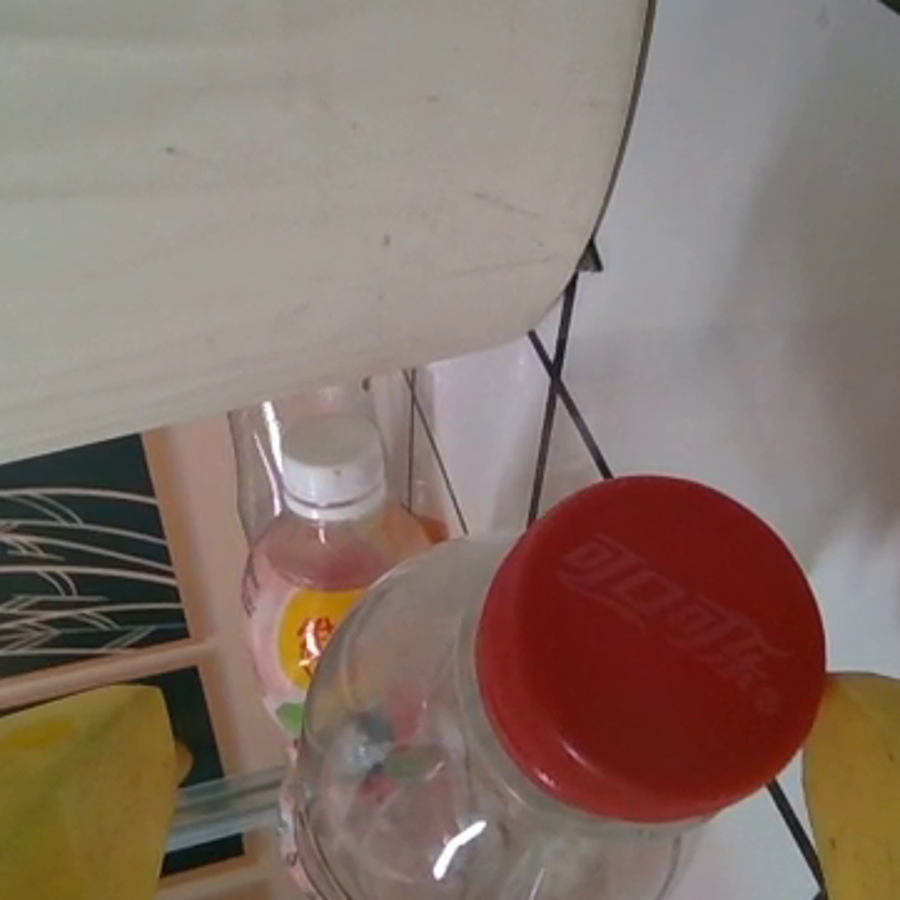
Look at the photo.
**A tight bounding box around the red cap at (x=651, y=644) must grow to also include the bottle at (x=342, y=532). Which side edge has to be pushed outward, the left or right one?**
left

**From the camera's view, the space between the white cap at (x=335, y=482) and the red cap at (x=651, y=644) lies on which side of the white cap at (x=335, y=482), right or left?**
right

